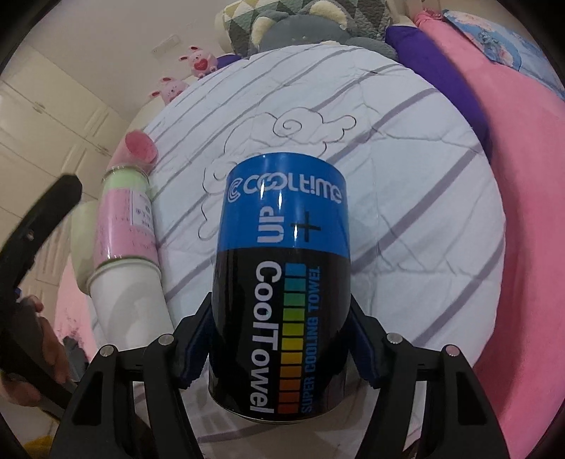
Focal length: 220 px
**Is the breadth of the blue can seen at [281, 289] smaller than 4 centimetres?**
No

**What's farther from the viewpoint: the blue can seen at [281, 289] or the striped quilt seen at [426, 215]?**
The striped quilt is the farther one.

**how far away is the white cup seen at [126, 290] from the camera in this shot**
4.9 inches.

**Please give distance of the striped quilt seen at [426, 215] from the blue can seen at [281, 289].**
Roughly 3.9 inches in a straight line.

